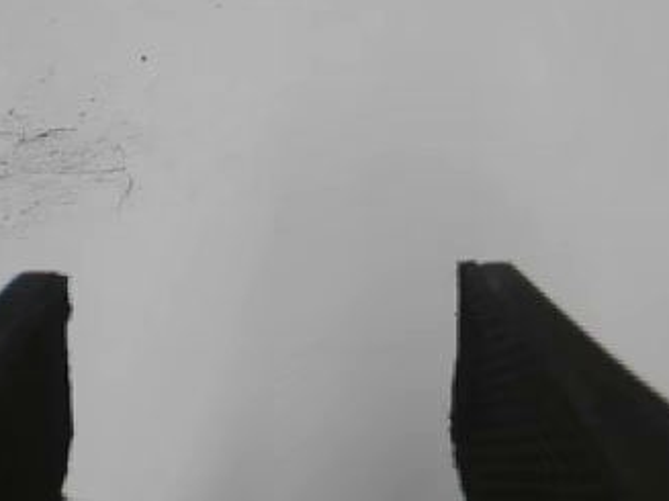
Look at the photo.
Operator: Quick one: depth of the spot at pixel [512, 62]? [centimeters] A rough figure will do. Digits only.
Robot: 45
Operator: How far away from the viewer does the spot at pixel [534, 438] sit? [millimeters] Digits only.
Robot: 96
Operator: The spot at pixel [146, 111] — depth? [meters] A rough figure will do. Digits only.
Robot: 0.42
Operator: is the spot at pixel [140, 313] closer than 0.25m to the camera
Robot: No.
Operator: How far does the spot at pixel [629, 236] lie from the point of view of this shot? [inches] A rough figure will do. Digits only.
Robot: 16
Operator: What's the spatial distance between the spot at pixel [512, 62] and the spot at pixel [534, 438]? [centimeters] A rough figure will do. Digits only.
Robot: 37
